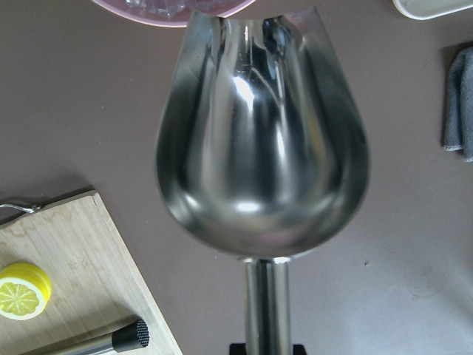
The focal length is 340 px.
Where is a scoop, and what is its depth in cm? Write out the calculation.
Pixel: (259, 148)
Opposite edges: (158, 185), (367, 180)
Size in the image = sqrt((367 - 158)^2 + (185 - 180)^2) = 209 px
Real size: about 8.4 cm
Distance = focal length * real size / size in the image = 340 * 8.4 / 209 = 13.7 cm
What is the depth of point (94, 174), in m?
0.371
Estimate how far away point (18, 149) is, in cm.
35.5
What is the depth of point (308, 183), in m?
0.127
